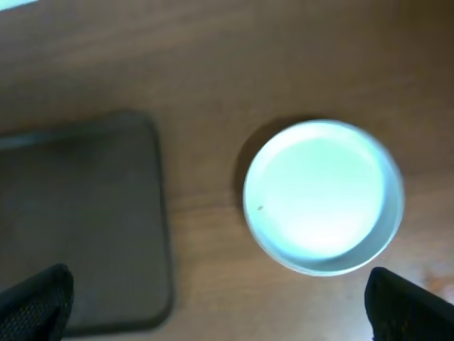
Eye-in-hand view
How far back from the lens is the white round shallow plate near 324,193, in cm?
39.5
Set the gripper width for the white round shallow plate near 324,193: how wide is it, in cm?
18.8
